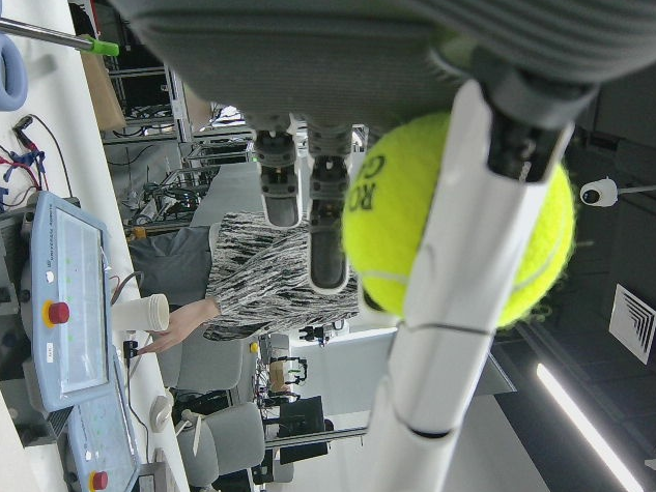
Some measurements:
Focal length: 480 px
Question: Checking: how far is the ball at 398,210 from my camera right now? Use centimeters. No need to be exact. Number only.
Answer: 9

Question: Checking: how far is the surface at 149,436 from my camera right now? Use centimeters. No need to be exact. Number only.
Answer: 127

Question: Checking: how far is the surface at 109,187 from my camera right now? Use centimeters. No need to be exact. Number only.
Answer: 117

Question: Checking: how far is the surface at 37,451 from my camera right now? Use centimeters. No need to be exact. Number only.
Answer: 72

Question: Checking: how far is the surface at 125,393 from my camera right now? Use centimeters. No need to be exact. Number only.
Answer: 111

